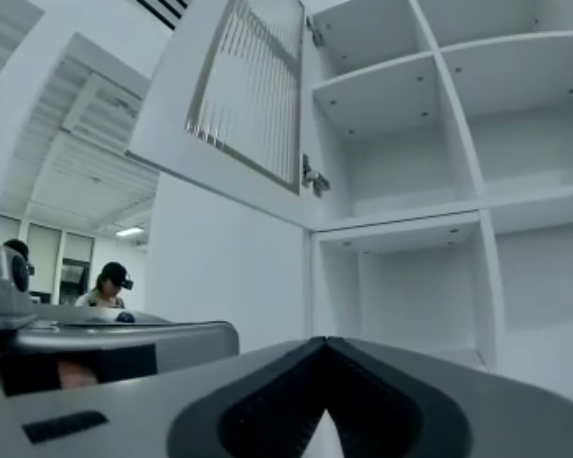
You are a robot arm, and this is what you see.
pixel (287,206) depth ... 38 centimeters
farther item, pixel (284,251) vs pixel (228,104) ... Pixel (284,251)
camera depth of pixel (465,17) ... 47 centimeters
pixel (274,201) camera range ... 35 centimeters
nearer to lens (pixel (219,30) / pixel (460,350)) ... Pixel (219,30)
